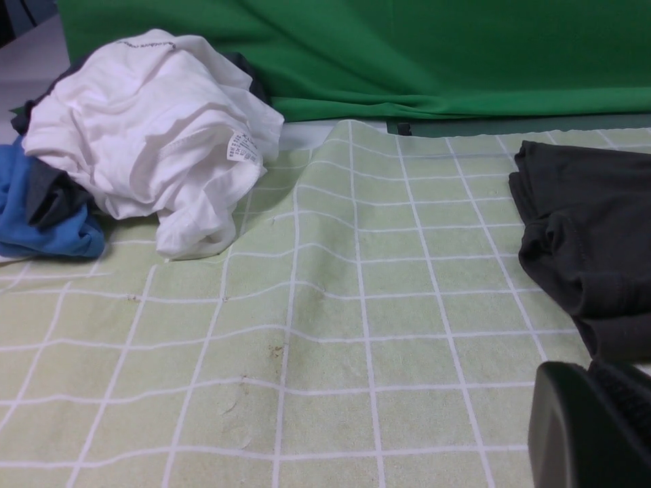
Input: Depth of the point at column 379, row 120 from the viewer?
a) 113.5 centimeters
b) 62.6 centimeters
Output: b
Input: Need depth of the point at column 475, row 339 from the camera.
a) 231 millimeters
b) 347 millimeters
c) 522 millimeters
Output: b
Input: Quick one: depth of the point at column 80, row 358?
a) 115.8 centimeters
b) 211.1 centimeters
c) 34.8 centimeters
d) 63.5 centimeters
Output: c
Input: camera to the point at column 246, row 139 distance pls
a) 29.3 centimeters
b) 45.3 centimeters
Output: b
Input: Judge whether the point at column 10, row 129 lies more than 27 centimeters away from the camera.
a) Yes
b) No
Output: a
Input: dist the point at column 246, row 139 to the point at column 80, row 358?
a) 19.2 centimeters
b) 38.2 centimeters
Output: a
